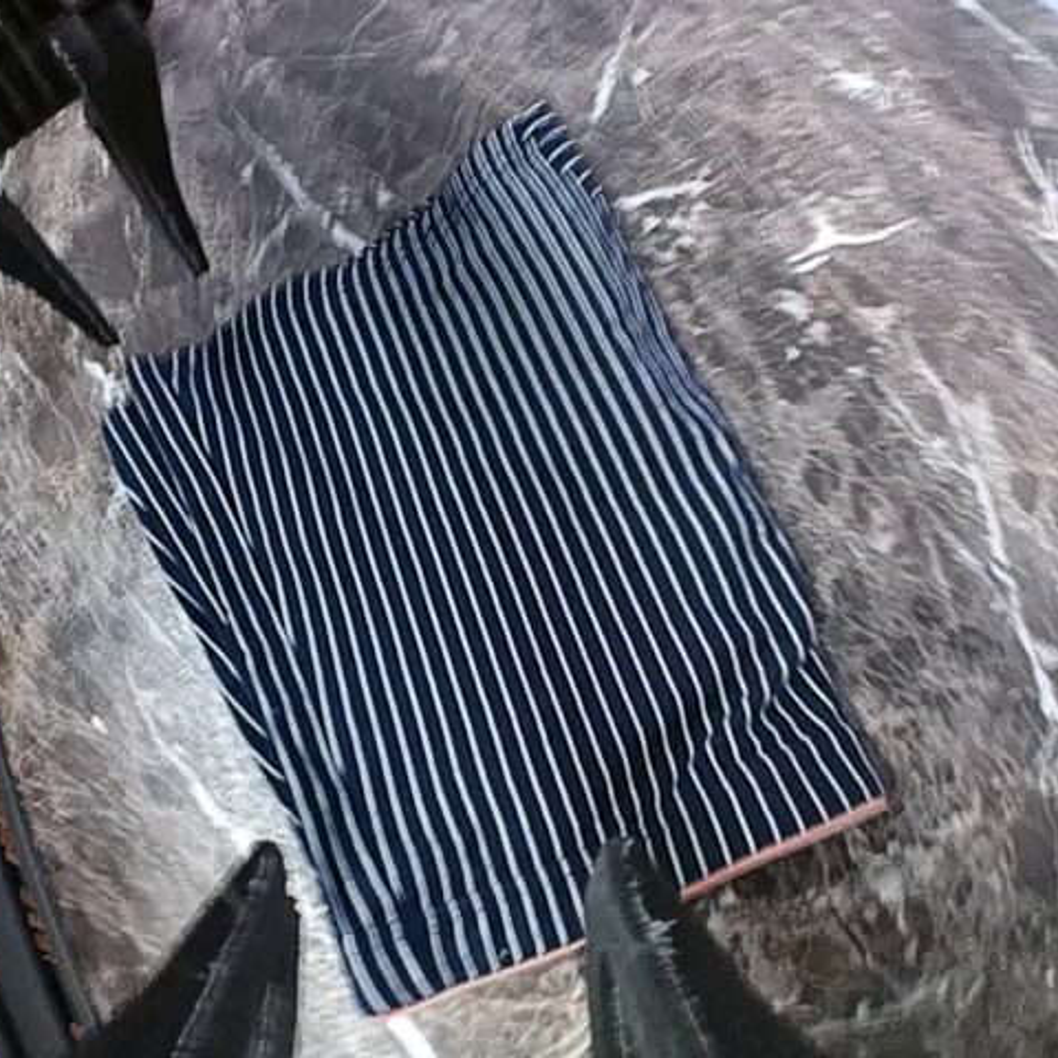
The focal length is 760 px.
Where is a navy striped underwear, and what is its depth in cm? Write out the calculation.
Position in the image: (477, 560)
Edges: (221, 682), (734, 446)
Span in the image = sqrt((734 - 221)^2 + (682 - 446)^2) = 565 px
Real span ≈ 18.0 cm
Distance from the camera = focal length * real span / span in the image = 760 * 18.0 / 565 = 24.2 cm
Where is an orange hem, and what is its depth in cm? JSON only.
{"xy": [880, 805], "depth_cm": 18.6}
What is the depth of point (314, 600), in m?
0.232
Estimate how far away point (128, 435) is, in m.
0.256
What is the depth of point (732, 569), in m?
0.216
